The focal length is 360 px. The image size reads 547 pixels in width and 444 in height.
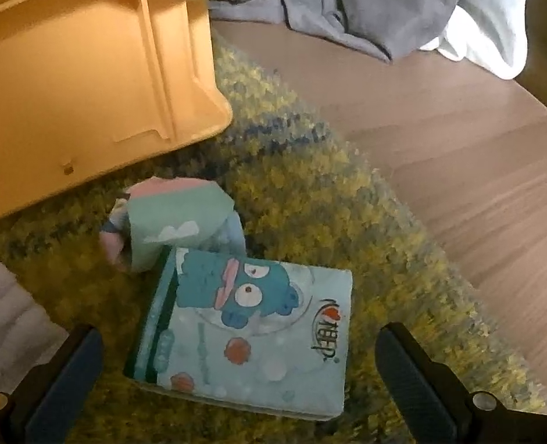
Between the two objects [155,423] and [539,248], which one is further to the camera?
[539,248]

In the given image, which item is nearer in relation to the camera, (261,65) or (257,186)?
(257,186)

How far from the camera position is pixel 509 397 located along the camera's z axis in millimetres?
115

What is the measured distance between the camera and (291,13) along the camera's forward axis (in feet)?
1.04

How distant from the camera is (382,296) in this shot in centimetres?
14.6

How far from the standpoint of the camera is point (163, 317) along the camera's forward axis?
0.361 ft

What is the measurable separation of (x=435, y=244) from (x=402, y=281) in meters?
0.03

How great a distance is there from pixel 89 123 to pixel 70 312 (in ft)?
0.31

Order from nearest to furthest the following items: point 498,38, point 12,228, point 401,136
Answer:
point 12,228
point 401,136
point 498,38

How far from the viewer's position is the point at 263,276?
120 millimetres

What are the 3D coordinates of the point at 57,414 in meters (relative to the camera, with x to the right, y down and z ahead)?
(-0.051, 0.047, 0.066)

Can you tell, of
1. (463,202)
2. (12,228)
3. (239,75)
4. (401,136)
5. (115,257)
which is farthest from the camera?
(239,75)

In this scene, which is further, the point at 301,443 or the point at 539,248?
the point at 539,248

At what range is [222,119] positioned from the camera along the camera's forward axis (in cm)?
19.3

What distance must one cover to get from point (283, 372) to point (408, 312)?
0.222 feet

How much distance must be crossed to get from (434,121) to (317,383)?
0.21m

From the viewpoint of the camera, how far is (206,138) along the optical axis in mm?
204

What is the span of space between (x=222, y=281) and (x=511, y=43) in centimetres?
36.3

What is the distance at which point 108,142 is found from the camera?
0.18m

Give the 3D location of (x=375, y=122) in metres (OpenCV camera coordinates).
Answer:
(0.070, -0.066, 0.230)

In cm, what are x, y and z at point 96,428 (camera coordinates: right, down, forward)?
(-6.5, 7.9, 10.7)

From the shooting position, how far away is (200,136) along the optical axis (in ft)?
0.61

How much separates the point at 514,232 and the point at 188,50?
0.20 m
